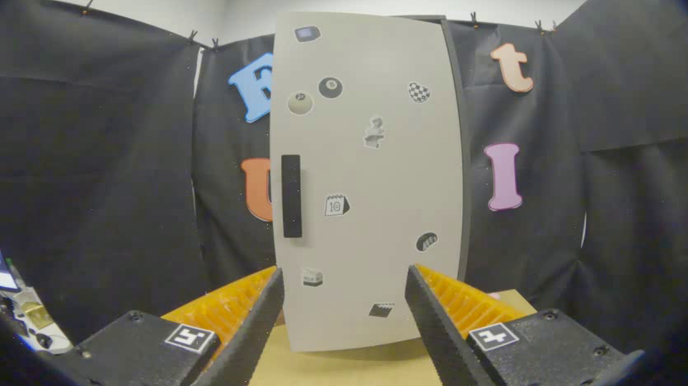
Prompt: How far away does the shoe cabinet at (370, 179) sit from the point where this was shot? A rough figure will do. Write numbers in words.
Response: forty-six centimetres

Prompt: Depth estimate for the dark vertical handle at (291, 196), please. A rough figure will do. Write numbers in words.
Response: forty-one centimetres

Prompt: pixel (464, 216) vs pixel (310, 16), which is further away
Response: pixel (464, 216)

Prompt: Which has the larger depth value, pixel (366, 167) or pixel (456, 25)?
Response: pixel (456, 25)

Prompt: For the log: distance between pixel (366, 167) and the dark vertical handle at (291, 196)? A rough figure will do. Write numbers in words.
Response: fourteen centimetres

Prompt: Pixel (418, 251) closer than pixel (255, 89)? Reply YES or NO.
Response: YES

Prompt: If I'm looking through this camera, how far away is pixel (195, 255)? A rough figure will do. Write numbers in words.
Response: one hundred three centimetres

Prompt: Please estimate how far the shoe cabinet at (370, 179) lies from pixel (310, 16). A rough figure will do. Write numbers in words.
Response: thirty-eight centimetres

